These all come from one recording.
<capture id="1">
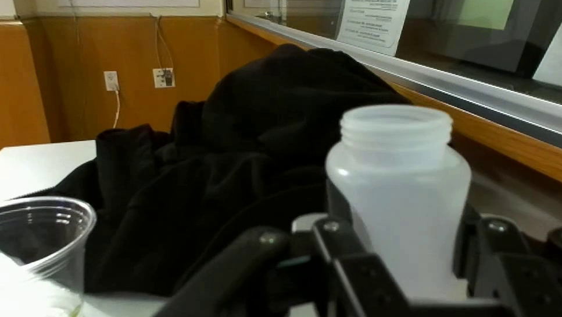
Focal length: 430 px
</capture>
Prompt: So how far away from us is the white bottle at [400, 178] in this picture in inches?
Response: about 5.5 inches

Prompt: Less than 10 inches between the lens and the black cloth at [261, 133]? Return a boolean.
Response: false

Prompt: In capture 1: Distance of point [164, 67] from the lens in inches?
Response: about 116.7 inches

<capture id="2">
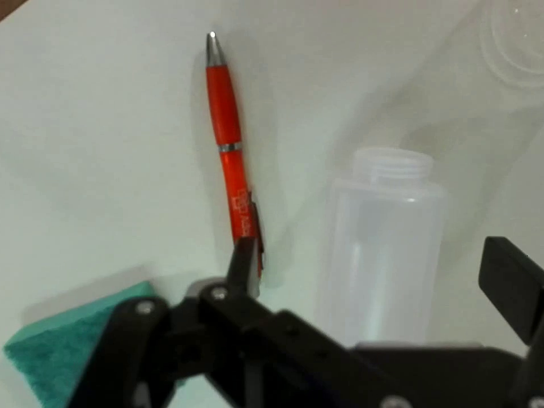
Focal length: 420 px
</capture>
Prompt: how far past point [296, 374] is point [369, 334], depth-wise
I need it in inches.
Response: about 5.7 inches

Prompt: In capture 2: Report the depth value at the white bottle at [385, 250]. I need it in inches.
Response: about 8.4 inches

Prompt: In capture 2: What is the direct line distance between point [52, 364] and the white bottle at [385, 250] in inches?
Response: about 7.3 inches

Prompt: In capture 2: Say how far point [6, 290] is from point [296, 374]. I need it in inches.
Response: about 8.8 inches

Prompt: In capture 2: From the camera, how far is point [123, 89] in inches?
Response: about 8.3 inches

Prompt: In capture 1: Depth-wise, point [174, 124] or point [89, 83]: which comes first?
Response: point [174, 124]

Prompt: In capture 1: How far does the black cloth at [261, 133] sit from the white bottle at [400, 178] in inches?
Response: about 11.5 inches

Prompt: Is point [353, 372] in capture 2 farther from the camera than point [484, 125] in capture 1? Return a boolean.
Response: false

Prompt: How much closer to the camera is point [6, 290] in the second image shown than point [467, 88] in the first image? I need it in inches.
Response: 7.6 inches

